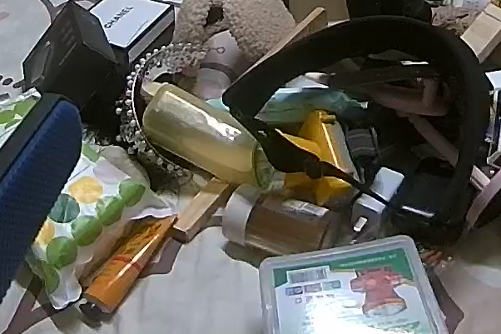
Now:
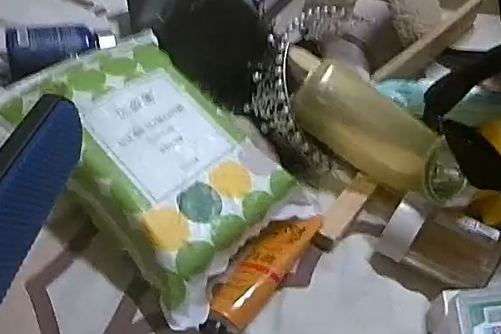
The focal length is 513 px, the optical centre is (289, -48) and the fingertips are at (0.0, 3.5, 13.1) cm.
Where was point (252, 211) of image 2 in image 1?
[105, 212]
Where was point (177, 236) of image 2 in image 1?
[46, 235]
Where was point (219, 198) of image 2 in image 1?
[77, 204]
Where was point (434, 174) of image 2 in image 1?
[260, 167]
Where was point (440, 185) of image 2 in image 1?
[263, 175]
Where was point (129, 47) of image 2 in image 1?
[14, 102]
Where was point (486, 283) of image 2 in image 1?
[302, 252]
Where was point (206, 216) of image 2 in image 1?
[67, 218]
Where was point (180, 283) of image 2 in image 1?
[52, 271]
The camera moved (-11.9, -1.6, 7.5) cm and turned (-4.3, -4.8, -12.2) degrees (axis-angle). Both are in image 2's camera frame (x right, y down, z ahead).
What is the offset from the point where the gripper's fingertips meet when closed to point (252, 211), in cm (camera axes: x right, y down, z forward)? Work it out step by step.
Match in image 1: (105, 212)
Lens distortion: too large to triangulate
Depth ≈ 26.8 cm
Right of the camera ≈ -2.1 cm
Down from the camera ≈ 14.8 cm
Offset = (right, down, depth) − fingertips = (-2.1, 14.8, 26.8) − (0.0, 3.5, 13.1) = (-2.1, 11.3, 13.7) cm
Would closing now pinch that exact spot? no
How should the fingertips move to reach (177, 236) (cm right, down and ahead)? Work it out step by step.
Match in image 1: (46, 235)
Lens distortion: too large to triangulate
Depth ≈ 23.7 cm
Right of the camera ≈ -5.9 cm
Down from the camera ≈ 15.0 cm
Offset = (right, down, depth) − fingertips = (-5.9, 15.0, 23.7) − (0.0, 3.5, 13.1) = (-5.9, 11.5, 10.6) cm
Would closing now pinch that exact spot? no
